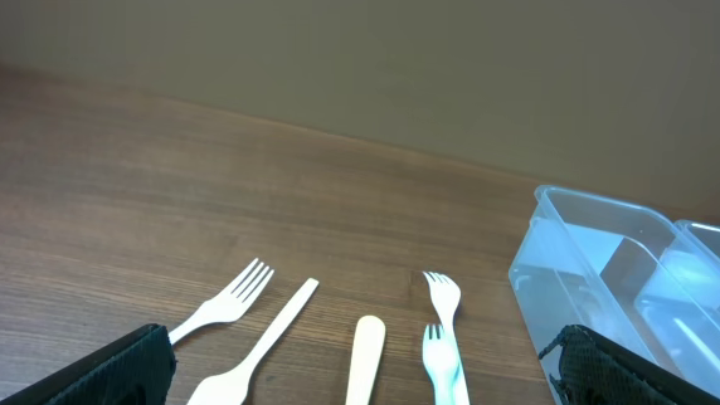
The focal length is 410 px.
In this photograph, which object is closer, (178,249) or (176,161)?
(178,249)

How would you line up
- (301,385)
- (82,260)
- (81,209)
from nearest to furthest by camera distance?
(301,385)
(82,260)
(81,209)

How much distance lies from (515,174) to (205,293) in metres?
0.498

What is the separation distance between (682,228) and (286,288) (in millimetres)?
359

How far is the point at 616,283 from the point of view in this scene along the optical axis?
0.410m

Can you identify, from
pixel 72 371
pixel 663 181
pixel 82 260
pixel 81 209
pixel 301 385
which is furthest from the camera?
pixel 663 181

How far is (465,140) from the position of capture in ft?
2.001

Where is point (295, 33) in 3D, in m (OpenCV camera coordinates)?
(-0.084, -0.220, 0.531)

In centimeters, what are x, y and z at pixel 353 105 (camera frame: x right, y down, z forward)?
(-1.0, -13.9, 58.4)

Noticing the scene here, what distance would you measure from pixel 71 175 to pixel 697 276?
0.575 meters

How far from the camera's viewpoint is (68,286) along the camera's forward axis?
0.291 m

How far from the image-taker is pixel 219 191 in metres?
0.424

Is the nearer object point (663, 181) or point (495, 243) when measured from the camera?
point (495, 243)

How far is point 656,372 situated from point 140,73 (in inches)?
25.27

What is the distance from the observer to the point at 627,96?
56.3cm

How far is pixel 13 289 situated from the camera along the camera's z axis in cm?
27.9

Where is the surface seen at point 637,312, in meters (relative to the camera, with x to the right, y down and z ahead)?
(0.276, 0.109, 0.397)

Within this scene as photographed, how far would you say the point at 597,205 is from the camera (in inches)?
14.80

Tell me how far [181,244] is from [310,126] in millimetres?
303

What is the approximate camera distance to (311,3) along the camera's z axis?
0.510 meters

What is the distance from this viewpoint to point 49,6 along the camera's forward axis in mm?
518

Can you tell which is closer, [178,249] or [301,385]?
[301,385]

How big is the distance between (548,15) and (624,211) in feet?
0.910
